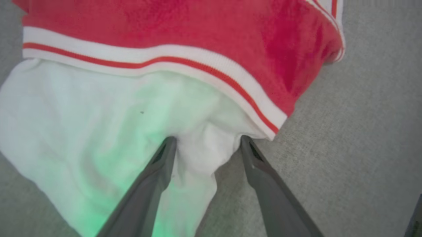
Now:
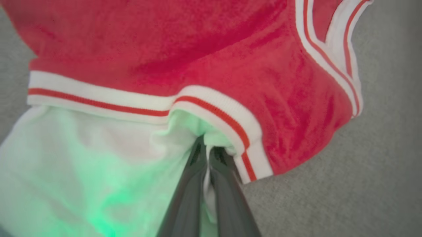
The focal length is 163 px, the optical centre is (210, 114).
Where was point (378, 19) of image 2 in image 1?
out of view
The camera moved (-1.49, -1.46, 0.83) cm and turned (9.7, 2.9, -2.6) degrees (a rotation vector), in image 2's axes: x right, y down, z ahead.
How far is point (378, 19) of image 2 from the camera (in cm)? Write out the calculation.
Same point in image 1: out of view, so can't triangulate
Depth ~ 13.4 cm
